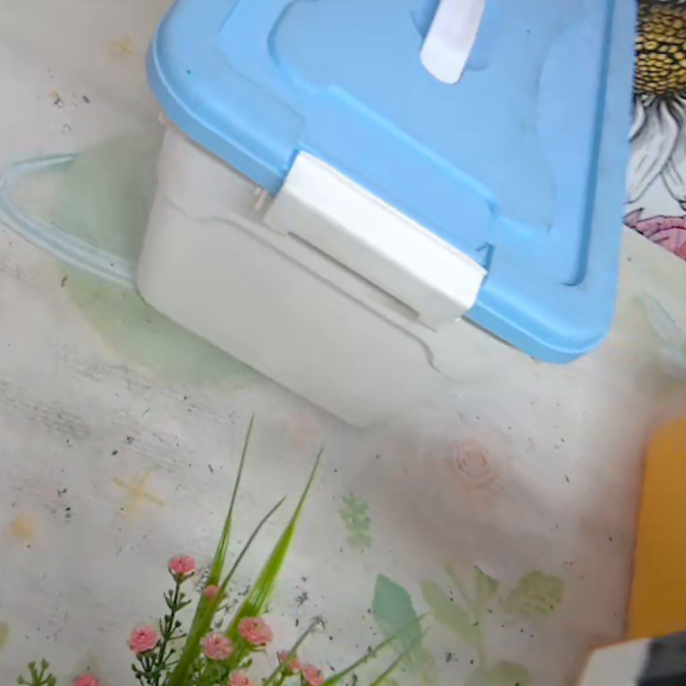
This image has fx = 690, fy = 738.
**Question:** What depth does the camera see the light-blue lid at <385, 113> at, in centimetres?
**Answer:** Roughly 31.4 centimetres from the viewpoint.

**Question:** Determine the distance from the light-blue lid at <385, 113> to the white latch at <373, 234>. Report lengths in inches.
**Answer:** Straight line: 2.7 inches.

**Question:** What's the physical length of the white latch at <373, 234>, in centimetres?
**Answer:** around 9.3 centimetres

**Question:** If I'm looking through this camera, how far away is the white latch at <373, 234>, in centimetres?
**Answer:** The white latch at <373, 234> sits about 28.3 centimetres away.

